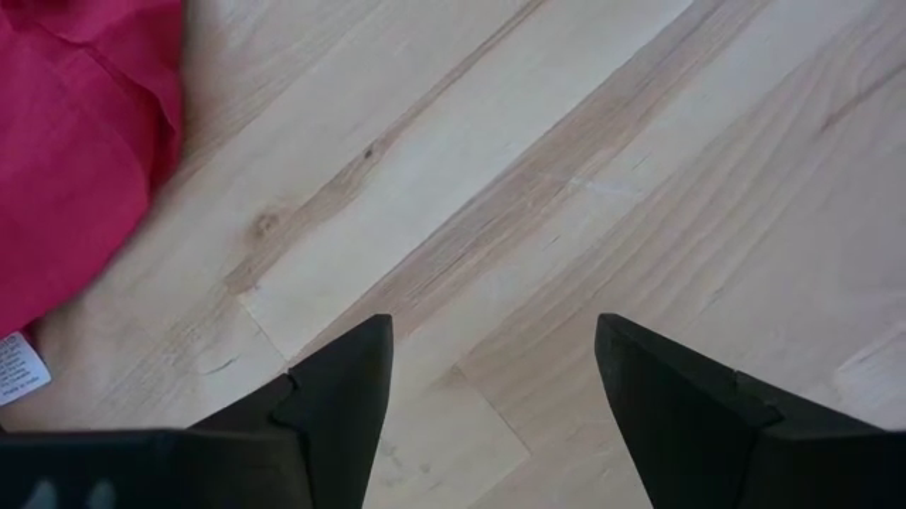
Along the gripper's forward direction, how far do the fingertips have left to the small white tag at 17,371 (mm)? 85 millimeters
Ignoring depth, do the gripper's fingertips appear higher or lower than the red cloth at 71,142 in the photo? lower
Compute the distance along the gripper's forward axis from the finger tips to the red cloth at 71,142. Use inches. 4.4 inches
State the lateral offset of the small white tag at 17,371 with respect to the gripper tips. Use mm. 217 millimeters left
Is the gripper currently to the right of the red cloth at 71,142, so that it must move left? yes
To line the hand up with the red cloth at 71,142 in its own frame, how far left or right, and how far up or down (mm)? 182 millimeters left / 35 millimeters up
